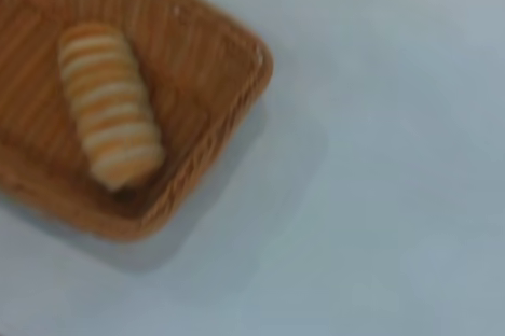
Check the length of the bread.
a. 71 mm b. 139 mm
b. 139 mm

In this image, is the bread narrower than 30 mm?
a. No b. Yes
a. No

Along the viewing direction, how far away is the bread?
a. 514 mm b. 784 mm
a. 514 mm

